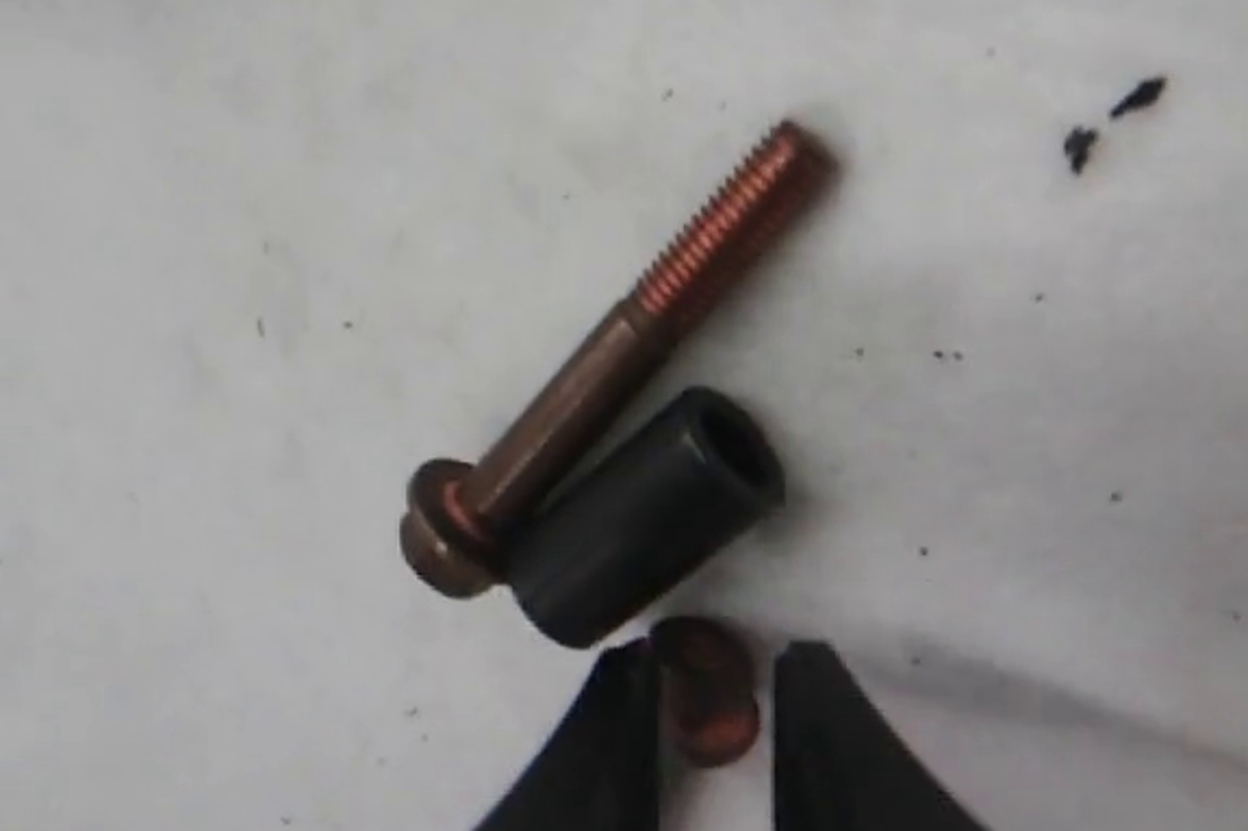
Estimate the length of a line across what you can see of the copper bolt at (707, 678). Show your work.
Physical size ≈ 1.8 cm
Endpoints: (696, 617), (723, 764)
Apparent size = √((723 − 696)² + (764 − 617)²) = 149 px
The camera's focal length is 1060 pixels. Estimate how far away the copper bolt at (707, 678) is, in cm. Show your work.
Depth = focal length × physical size / apparent size = 1060 × 1.8 / 149 = 12.8 cm
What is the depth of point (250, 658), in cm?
17.5
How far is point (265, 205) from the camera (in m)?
0.15
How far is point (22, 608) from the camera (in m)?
0.19
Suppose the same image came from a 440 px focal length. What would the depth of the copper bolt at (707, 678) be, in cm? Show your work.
Depth = focal length × physical size / apparent size = 440 × 1.8 / 149 = 5.3 cm
